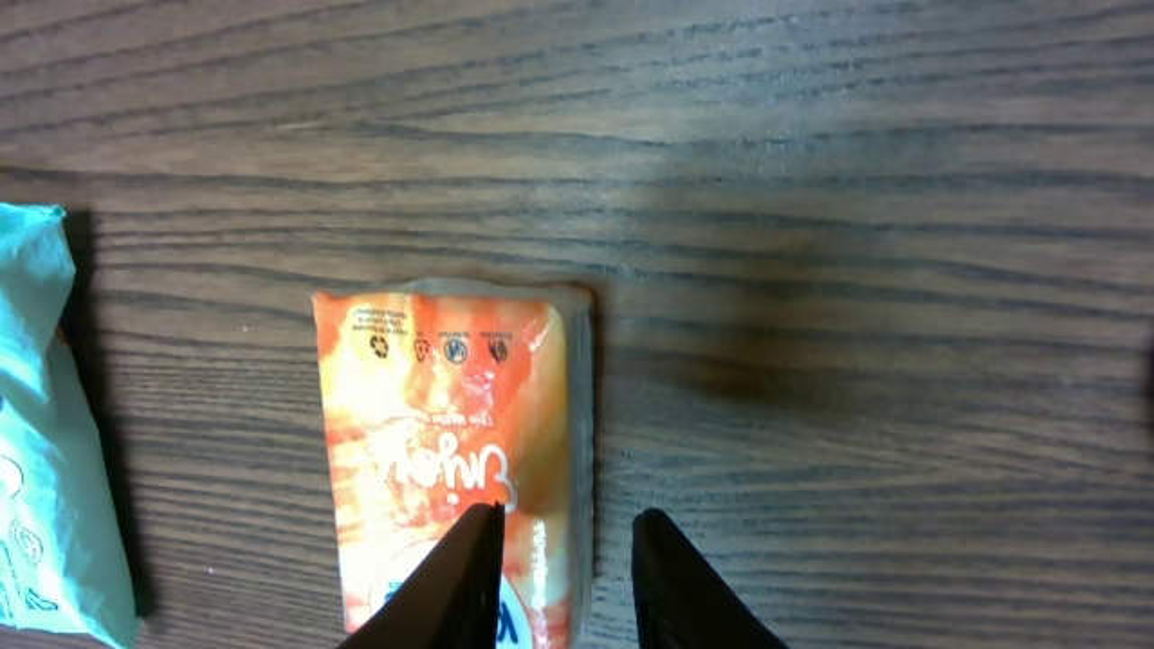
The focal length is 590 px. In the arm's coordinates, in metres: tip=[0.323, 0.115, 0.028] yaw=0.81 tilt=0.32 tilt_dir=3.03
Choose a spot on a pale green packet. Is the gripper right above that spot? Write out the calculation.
Pale green packet: at (65, 585)
Going straight down, the gripper lands at: (604, 451)
Gap right in the picture: about -0.133 m
Gap up in the picture: about -0.040 m
Picture right, in the arm's axes = (cos(yaw), sin(yaw)) = (cos(0.81), sin(0.81)) = (0.689, 0.724)
Picture up, in the arm's axes = (-sin(yaw), cos(yaw)) = (-0.724, 0.689)
Move = gap right * picture right + gap up * picture up = -0.133 * (0.689, 0.724) + (-0.040) * (-0.724, 0.689) = (-0.063, -0.124) m
Goal = tip + move = (0.323, 0.115) + (-0.063, -0.124) = (0.260, -0.009) m
Length of the move = sqrt((-0.063)^2 + (-0.124)^2) = 0.139 m
Lined up (within 0.02 m)? 0.139 >= 0.02, so no
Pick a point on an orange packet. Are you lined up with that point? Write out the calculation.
Orange packet: at (455, 354)
Going straight down, the gripper lands at: (604, 451)
Gap right in the picture: about -0.024 m
Gap up in the picture: about 0.027 m
Picture right, in the arm's axes = (cos(yaw), sin(yaw)) = (cos(0.81), sin(0.81)) = (0.689, 0.724)
Picture up, in the arm's axes = (-sin(yaw), cos(yaw)) = (-0.724, 0.689)
Move = gap right * picture right + gap up * picture up = -0.024 * (0.689, 0.724) + 0.027 * (-0.724, 0.689) = (-0.036, 0.001) m
Goal = tip + move = (0.323, 0.115) + (-0.036, 0.001) = (0.287, 0.116) m
Length of the move = sqrt((-0.036)^2 + 0.001^2) = 0.036 m
Lined up (within 0.02 m)? 0.036 >= 0.02, so no
